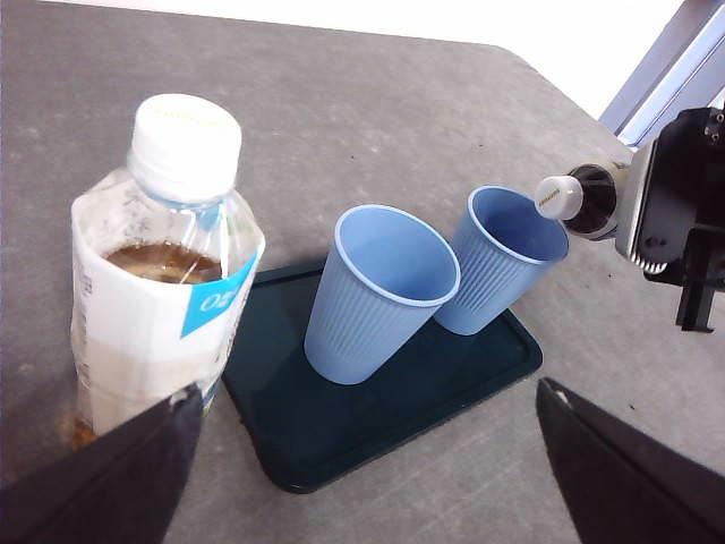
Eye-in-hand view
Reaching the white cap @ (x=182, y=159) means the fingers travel 55 millimeters left, 50 millimeters up and 45 millimeters forward.
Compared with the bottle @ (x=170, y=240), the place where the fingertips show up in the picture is lower.
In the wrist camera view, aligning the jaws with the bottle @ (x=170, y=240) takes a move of 64 millimeters left and 23 millimeters up.
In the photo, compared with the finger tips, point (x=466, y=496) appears lower.
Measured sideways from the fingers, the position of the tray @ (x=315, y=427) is 37 millimeters left.
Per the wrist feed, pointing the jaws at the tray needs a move down.
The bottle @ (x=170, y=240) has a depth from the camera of 163 millimeters.
